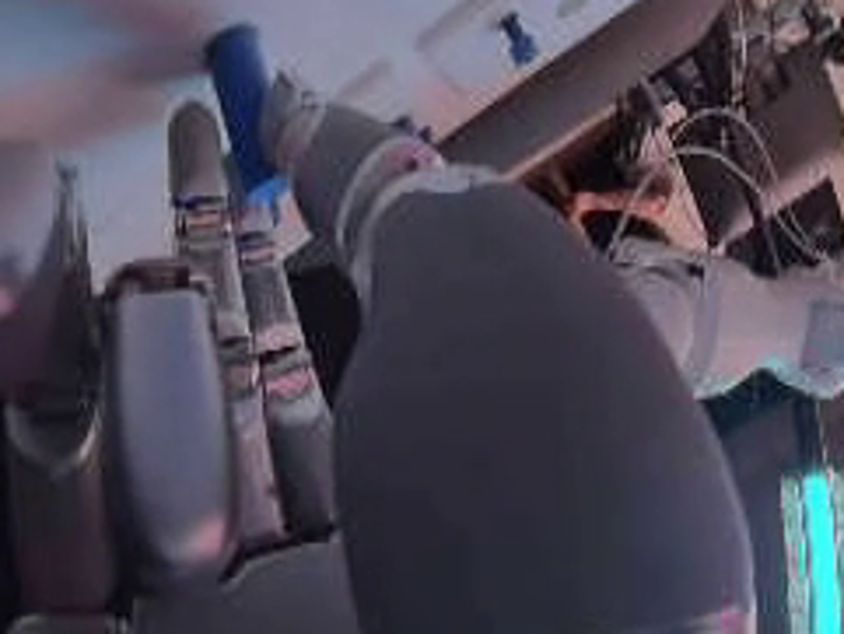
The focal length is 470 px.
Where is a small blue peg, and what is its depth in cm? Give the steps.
Pixel: (239, 92)
Opposite edges: (228, 30), (273, 196)
Size in the image = sqrt((273 - 228)^2 + (196 - 30)^2) = 172 px
True size ≈ 4.3 cm
Depth = focal length * true size / size in the image = 470 * 4.3 / 172 = 11.8 cm
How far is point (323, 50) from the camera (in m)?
0.176
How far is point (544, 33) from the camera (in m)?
0.261
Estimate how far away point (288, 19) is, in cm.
14.8
